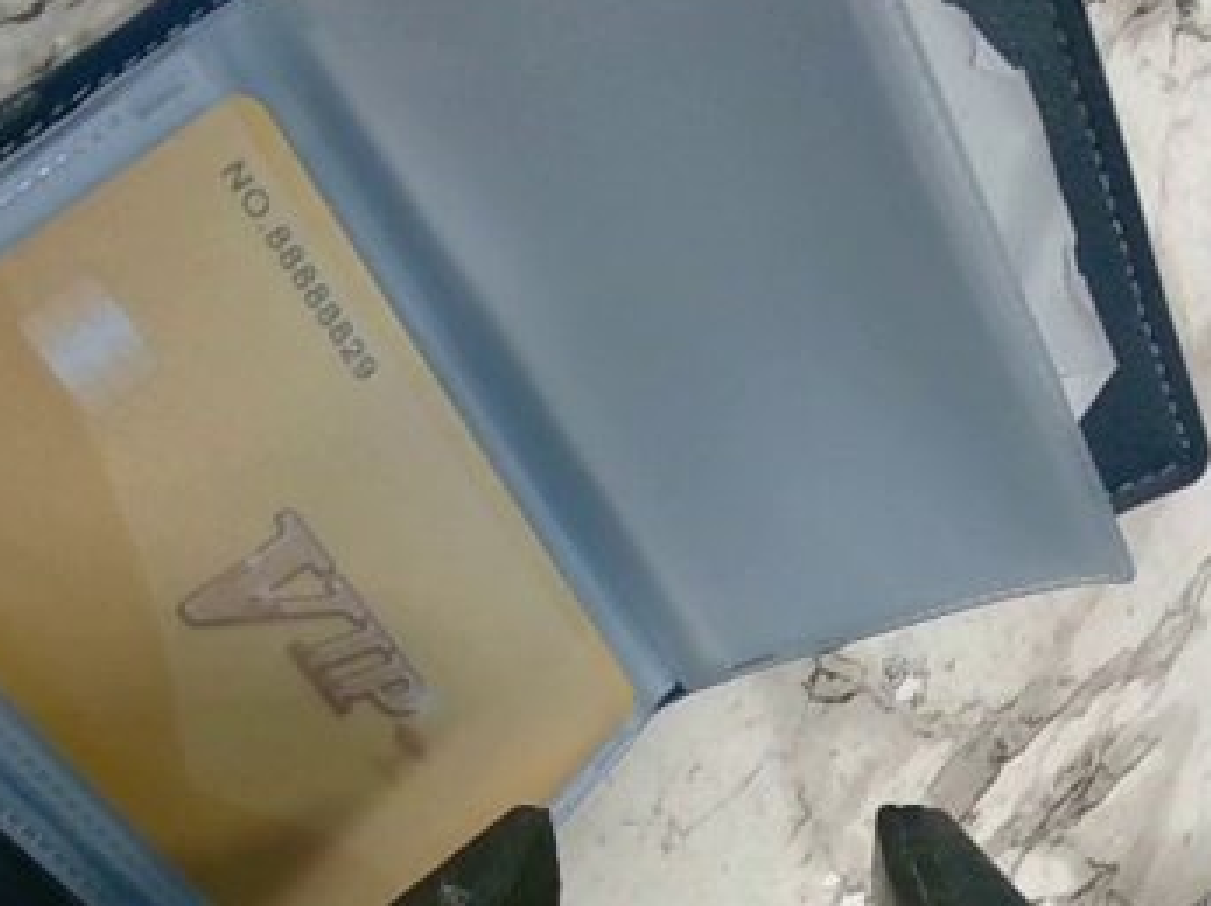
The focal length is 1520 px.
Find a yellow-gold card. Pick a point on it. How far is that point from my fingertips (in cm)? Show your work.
Where the fingertips would meet: pixel (713, 838), depth ≈ 14.9 cm
Yellow-gold card: pixel (148, 463), depth ≈ 14.3 cm
Forward = object depth - fingertip depth = 14.3 - 14.9 = -0.6 cm
Right of the fingertips ≈ -5.3 cm
Down from the fingertips ≈ -3.6 cm
Straight-line distance = √(forward² + right² + down²) = √((-0.6)² + (-5.3)² + (-3.6)²) = 6.4 cm
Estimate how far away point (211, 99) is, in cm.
14.1
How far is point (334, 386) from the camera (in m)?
0.155
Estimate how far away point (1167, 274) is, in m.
0.280
